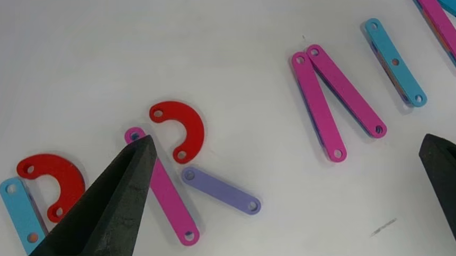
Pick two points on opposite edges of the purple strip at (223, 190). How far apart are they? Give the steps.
Physical size ~ 8.9 cm
Edge pixels: (182, 170), (260, 209)
Size in pixels = sqrt((260 - 182)**2 + (209 - 170)**2) = 87 px
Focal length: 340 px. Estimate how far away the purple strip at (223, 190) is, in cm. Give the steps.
Distance = focal length * physical size / size in pixels = 340 * 8.9 / 87 = 34.8 cm
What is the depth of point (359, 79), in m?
0.397
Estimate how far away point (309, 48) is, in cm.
38.5
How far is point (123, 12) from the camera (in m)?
0.374
